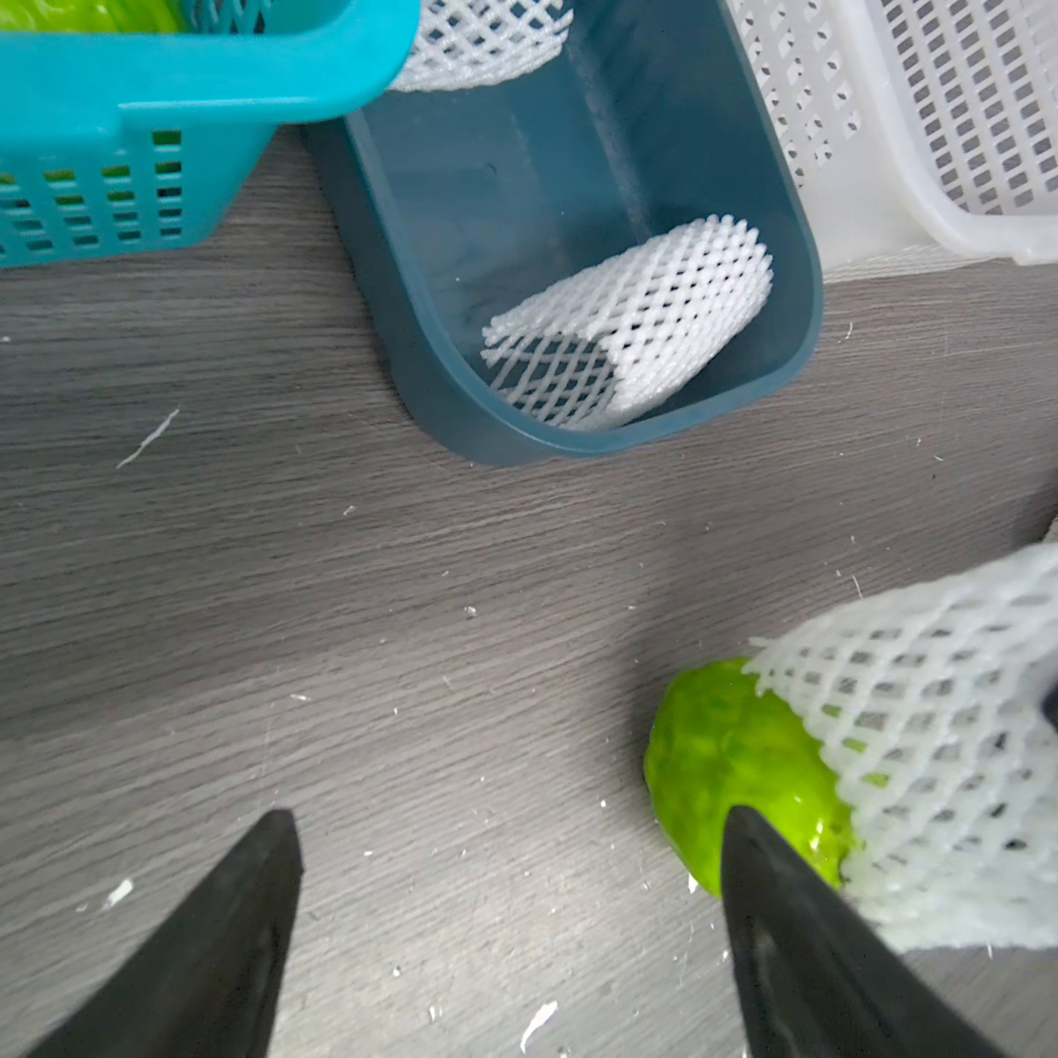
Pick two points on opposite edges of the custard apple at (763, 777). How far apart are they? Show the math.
Actual size ≈ 5.4 cm
Endpoints: (662, 827), (819, 751)
Size in pixels = √((819 − 662)² + (827 − 751)²) = 174 px
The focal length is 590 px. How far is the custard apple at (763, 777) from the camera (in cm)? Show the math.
Distance from the camera = focal length × actual size ÷ size in pixels = 590 × 5.4 ÷ 174 = 18.3 cm
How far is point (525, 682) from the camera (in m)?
0.21
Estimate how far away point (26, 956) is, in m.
0.14
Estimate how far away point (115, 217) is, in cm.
15.2
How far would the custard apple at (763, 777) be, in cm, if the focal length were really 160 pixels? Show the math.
Distance from the camera = focal length × actual size ÷ size in pixels = 160 × 5.4 ÷ 174 = 5.0 cm
